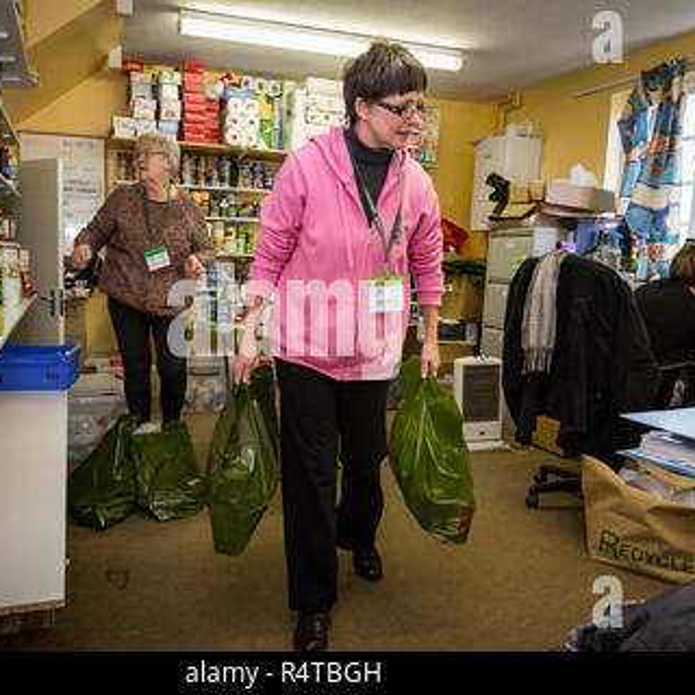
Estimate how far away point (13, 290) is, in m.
2.61
